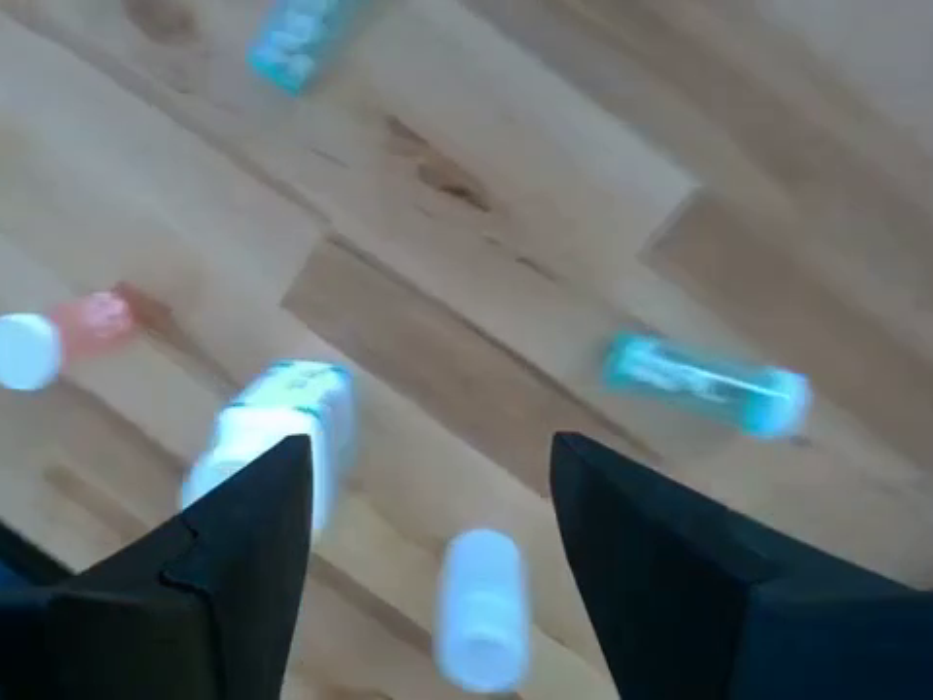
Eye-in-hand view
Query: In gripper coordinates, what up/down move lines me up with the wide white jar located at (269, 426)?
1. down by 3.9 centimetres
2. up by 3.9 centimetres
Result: 1.
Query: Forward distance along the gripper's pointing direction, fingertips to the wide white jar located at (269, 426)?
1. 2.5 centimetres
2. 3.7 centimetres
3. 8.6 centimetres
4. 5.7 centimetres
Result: 3.
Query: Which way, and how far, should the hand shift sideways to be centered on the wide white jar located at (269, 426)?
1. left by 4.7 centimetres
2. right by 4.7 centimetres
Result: 1.
